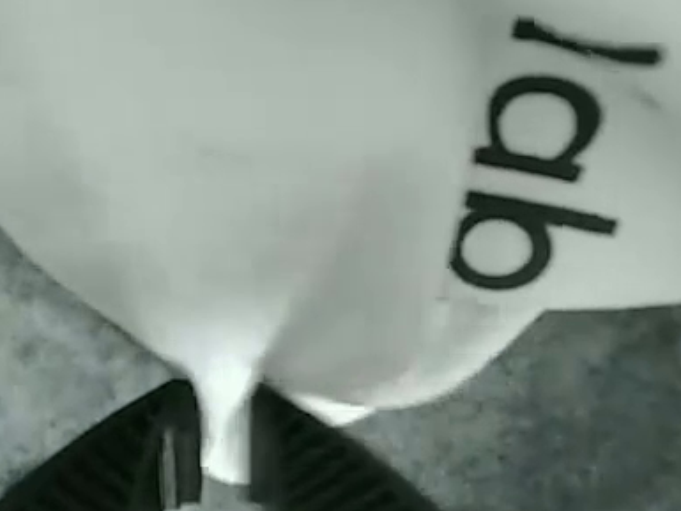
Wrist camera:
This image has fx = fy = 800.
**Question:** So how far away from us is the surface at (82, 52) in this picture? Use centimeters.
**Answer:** It's about 9.6 cm away.

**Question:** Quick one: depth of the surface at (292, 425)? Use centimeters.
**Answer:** Around 11.5 cm.

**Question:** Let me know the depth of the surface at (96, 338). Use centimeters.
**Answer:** Roughly 11.9 cm from the viewpoint.

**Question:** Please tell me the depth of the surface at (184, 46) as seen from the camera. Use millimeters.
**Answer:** Depth: 97 mm.

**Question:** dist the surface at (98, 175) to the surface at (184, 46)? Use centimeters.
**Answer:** Best guess: 2.1 cm.

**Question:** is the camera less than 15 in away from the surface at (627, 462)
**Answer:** Yes.

